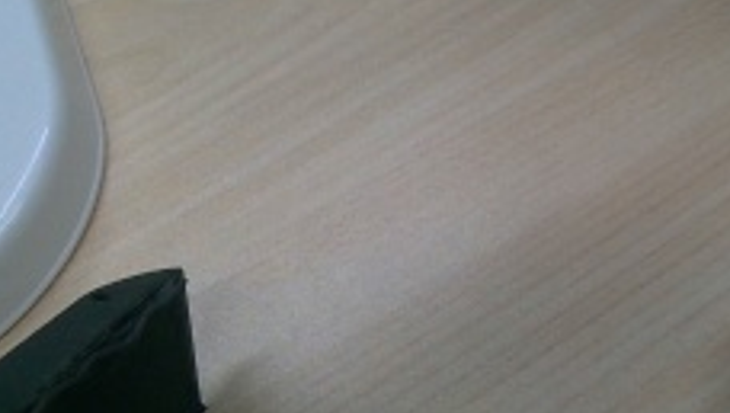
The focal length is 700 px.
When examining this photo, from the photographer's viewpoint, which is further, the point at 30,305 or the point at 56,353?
the point at 30,305

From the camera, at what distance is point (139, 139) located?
13.1cm

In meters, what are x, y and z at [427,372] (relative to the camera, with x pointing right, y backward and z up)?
(0.009, -0.102, -0.025)

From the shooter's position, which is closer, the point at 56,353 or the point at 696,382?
the point at 56,353

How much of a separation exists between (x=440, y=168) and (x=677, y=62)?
50 mm

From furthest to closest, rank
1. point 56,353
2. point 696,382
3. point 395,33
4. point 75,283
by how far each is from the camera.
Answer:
point 395,33, point 75,283, point 696,382, point 56,353

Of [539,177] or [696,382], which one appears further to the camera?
[539,177]

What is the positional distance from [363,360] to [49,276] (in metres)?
0.052

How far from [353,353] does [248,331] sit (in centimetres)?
1.7

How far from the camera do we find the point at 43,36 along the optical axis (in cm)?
13.0

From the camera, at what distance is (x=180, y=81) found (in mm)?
137

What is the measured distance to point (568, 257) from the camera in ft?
0.357

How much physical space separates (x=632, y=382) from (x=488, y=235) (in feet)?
0.106

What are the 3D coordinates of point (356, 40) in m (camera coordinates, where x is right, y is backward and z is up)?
(-0.001, -0.138, 0.032)

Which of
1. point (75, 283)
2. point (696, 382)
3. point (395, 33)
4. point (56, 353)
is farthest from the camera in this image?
point (395, 33)

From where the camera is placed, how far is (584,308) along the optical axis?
104 mm

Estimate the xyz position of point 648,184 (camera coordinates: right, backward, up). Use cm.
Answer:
(4.8, -11.4, 0.4)

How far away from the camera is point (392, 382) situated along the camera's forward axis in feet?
0.334

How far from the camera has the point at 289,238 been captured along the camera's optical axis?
0.383 ft

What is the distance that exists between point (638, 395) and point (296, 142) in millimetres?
71

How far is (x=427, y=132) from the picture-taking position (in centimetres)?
12.4

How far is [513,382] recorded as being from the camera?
0.326 ft

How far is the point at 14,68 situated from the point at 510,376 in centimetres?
9.6
